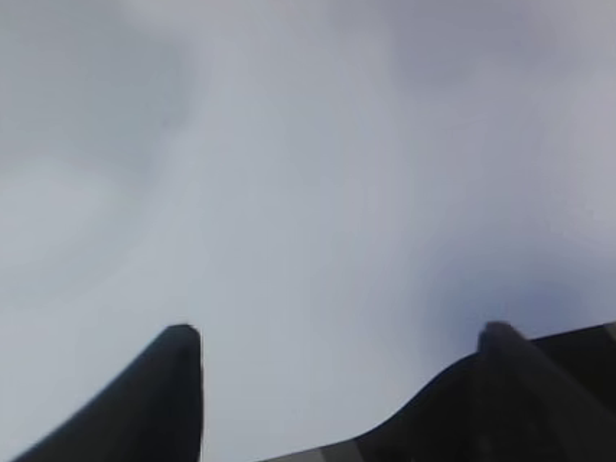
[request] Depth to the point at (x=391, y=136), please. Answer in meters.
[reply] It's 0.26 m away.
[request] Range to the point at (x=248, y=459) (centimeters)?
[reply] Estimated at 28 cm.
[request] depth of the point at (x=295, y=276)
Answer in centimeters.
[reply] I'd say 26 cm.
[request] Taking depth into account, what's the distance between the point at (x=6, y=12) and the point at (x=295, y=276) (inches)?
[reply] 5 in or so.
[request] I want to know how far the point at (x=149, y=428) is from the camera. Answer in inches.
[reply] I'd say 4 in.
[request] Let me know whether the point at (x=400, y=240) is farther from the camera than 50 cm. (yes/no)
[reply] no
